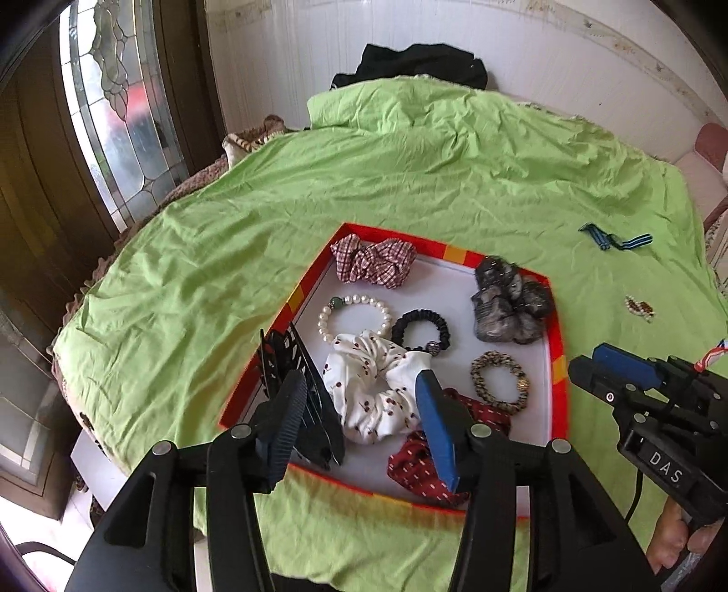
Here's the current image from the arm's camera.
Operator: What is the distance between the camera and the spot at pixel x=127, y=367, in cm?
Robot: 22.1cm
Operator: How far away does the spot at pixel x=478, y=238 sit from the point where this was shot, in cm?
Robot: 37.0cm
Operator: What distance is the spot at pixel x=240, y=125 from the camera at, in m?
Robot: 0.910m
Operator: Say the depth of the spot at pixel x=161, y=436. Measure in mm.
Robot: 182mm
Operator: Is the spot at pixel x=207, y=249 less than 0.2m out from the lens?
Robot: No
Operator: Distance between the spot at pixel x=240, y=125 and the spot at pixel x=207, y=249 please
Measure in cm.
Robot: 94.1cm
